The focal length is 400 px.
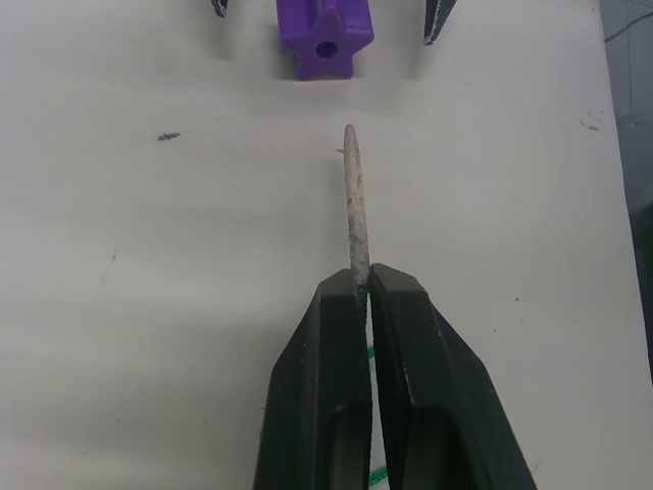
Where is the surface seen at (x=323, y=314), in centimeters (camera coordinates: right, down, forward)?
(0.0, 1.3, 7.1)

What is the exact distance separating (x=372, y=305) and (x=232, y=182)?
7.1 cm

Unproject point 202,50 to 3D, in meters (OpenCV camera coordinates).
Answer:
(-0.046, -0.071, 0.148)

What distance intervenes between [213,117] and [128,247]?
53 mm

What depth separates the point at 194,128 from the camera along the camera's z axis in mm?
137

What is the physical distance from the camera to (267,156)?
135 millimetres

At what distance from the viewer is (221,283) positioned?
11.9 cm

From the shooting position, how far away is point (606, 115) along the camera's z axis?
151 millimetres

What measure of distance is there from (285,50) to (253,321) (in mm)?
101

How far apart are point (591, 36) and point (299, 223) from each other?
14.8 centimetres

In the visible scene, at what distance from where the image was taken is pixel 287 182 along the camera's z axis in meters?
0.13

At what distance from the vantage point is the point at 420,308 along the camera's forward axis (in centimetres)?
7.3

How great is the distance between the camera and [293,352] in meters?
0.07

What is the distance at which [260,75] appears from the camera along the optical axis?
146mm

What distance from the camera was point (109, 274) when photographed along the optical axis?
0.390 ft

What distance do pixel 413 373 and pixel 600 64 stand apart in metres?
0.17

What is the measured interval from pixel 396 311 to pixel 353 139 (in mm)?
61

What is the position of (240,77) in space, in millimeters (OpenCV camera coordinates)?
(-31, -60, 145)
